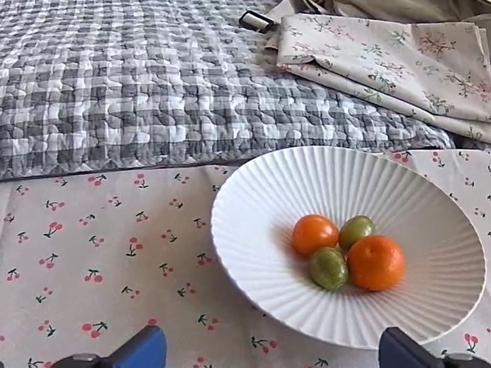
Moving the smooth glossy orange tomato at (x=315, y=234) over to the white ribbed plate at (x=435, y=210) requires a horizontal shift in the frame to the right.
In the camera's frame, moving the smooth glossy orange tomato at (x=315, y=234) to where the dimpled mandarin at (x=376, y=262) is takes 4 cm right, 2 cm down and 2 cm back.
